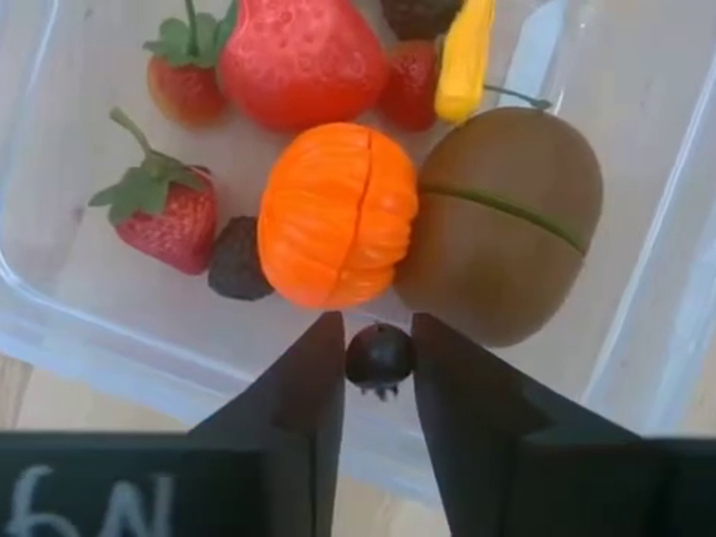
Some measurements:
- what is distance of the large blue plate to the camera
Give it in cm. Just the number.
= not found
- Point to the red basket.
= red basket not found
- What distance separates the point at (688, 187) from the point at (49, 276) in cm? Just the number.
= 22.8
- Find a brown kiwi and give the pixel.
= (506, 224)
